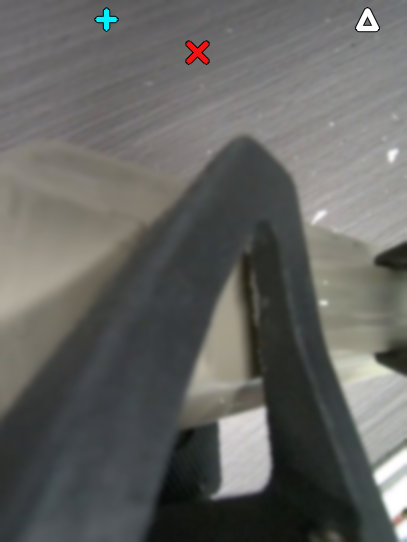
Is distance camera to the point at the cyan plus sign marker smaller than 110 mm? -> no
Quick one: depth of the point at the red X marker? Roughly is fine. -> 206 mm or so.
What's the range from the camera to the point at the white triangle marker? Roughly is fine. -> Depth: 235 mm.
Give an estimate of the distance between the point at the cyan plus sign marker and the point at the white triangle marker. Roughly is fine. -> Roughly 168 mm in a straight line.
